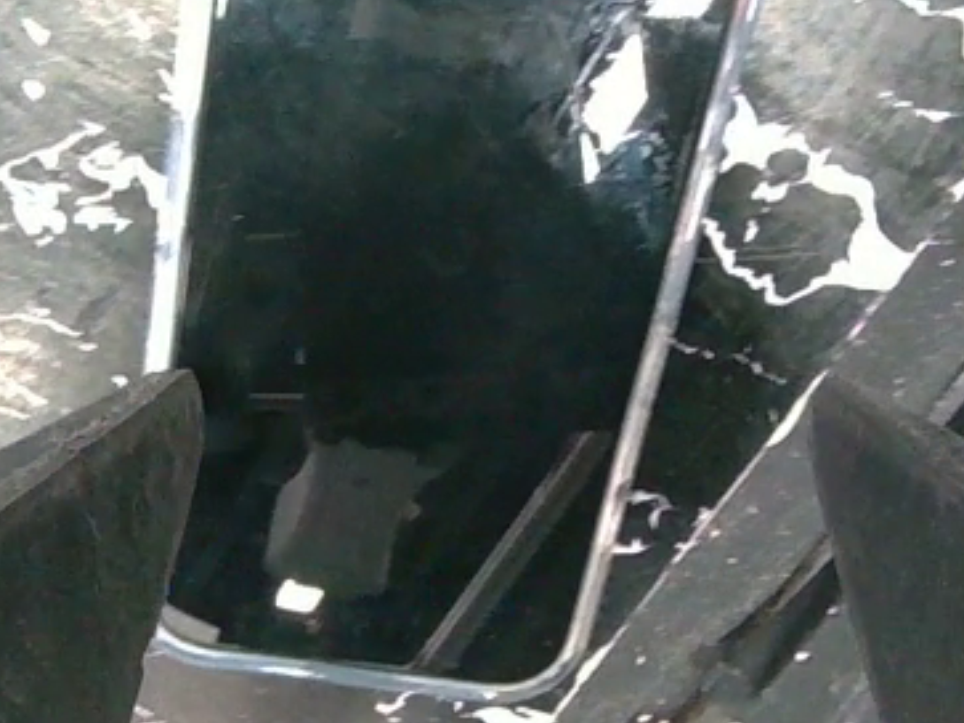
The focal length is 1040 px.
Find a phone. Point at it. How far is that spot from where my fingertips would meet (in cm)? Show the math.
Where the fingertips would meet: at (503, 401), depth ≈ 14.9 cm
Phone: at (474, 1), depth ≈ 14.7 cm
Ahead = object depth - fingertip depth = 14.7 - 14.9 = -0.2 cm
Right of the fingertips ≈ -0.4 cm
Down from the fingertips ≈ -5.7 cm
Total distance = √(ahead² + right² + down²) = √((-0.2)² + (-0.4)² + (-5.7)²) = 5.7 cm
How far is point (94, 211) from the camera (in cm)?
15.6
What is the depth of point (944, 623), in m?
0.106
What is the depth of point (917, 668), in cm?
11.2
